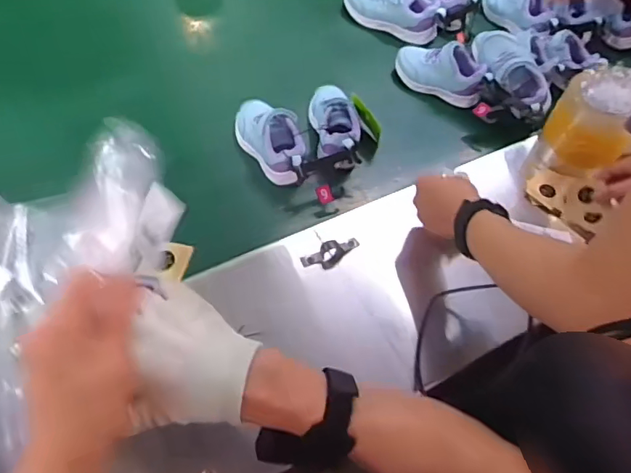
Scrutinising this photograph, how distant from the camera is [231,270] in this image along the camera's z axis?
0.632m

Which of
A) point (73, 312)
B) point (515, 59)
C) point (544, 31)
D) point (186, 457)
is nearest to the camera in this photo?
point (73, 312)

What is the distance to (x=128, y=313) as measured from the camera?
1.063 feet

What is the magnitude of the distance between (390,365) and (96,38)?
1004 millimetres

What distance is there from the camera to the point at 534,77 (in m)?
0.810

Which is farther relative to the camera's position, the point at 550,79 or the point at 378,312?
the point at 550,79

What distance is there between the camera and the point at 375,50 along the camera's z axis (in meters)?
0.909

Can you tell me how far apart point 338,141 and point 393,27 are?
346 millimetres

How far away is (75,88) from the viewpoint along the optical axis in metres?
1.186

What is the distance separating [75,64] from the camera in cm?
116.4

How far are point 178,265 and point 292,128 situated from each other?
31.5cm

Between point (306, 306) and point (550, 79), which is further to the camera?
point (550, 79)

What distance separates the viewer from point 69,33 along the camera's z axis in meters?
1.134

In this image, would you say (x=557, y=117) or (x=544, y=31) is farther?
(x=544, y=31)

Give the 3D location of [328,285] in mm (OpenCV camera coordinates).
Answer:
(16, 60, 628)

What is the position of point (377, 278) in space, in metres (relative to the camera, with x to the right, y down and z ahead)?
(0.074, 0.051, 0.625)

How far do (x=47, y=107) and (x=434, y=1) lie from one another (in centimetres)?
90.3

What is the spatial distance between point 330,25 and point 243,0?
0.200m

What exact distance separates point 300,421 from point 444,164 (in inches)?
24.53

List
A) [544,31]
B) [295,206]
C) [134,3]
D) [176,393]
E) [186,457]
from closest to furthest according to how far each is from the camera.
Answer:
[176,393], [186,457], [295,206], [544,31], [134,3]

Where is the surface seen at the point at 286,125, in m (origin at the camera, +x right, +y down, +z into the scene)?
(-0.041, -0.157, 0.726)

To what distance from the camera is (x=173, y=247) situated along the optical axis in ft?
1.615

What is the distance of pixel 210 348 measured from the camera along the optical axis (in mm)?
378
